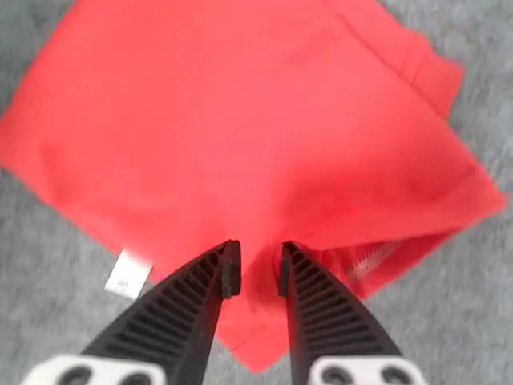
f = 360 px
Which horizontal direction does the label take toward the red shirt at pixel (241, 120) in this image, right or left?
Right.
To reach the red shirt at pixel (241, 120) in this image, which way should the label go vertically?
Up.
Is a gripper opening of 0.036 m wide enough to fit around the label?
Yes.
